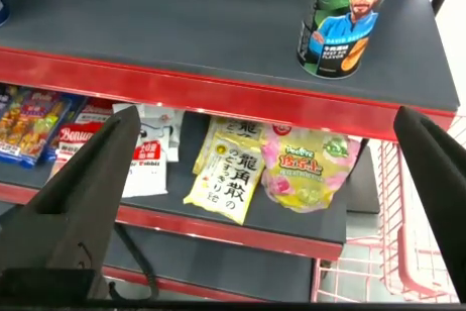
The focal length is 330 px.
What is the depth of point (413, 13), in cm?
40.0
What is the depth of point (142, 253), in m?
1.02
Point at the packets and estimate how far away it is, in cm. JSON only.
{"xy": [241, 166], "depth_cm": 72.2}
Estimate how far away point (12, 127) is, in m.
0.77
